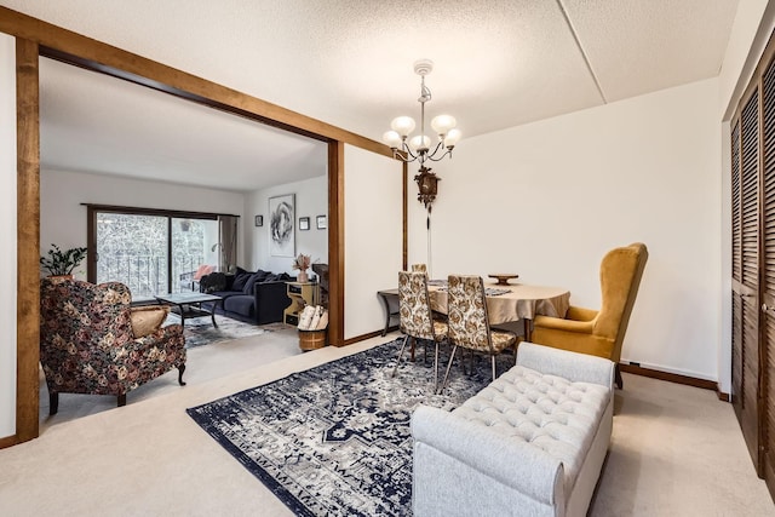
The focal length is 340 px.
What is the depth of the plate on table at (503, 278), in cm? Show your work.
Endpoints: (488, 277), (518, 277)
True size ≈ 32.7 cm
Size in the image = 518 − 488 = 30 px
Distance = focal length × true size ÷ size in the image = 340 × 32.7 ÷ 30 = 370.6 cm
